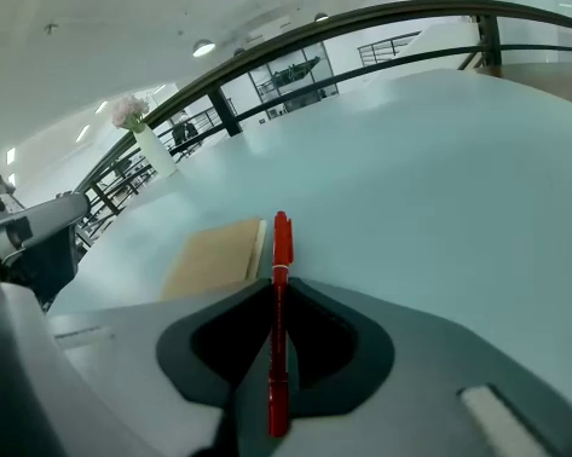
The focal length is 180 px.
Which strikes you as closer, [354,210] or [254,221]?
[354,210]

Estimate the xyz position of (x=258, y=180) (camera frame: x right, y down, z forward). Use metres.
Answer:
(-0.042, -0.070, 0.262)

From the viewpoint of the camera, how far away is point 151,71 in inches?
100.77

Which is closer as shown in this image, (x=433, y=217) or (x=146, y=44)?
(x=433, y=217)

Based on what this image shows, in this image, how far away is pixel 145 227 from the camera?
311 millimetres

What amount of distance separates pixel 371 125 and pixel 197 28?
5928mm

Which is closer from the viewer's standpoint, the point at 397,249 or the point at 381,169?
the point at 397,249

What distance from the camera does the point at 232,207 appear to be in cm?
23.5

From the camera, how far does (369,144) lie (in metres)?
0.214

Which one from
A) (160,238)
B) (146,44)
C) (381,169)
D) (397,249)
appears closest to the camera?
(397,249)

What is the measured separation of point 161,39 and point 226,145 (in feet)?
16.637

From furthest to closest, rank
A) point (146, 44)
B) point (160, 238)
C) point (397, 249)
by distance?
1. point (146, 44)
2. point (160, 238)
3. point (397, 249)

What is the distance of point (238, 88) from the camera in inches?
210.52

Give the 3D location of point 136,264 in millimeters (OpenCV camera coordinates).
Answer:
(-219, 62, 229)

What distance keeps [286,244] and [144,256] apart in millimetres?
234

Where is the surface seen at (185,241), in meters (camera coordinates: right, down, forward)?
(-0.129, 0.020, 0.221)

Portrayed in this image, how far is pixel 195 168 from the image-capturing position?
475 millimetres

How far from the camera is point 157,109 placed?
628 millimetres

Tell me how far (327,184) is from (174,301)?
188 millimetres

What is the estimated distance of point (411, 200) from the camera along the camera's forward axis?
133mm

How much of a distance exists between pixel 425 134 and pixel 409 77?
1.449 ft

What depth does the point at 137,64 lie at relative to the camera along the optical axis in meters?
2.144

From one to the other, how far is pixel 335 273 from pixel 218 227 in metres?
0.138
